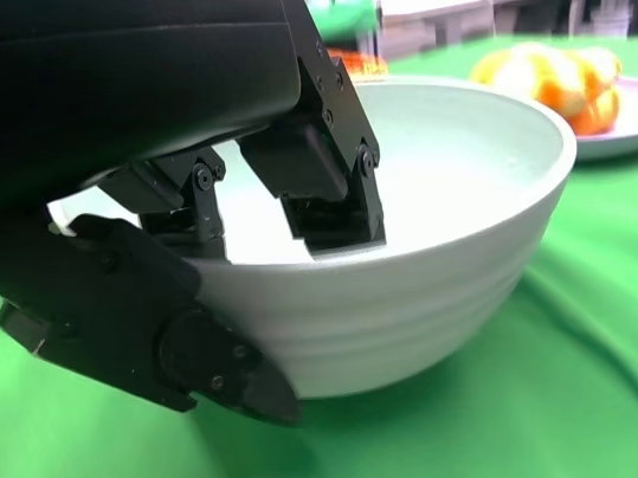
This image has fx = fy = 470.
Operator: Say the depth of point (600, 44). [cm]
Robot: 70.1
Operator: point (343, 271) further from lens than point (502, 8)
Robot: no
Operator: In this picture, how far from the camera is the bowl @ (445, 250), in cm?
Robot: 13.6
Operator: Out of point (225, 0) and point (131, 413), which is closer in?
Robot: point (225, 0)
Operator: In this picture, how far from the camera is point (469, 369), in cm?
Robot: 20.3
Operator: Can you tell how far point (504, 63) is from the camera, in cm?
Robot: 35.5
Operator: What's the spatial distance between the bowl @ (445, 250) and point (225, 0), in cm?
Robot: 8.8
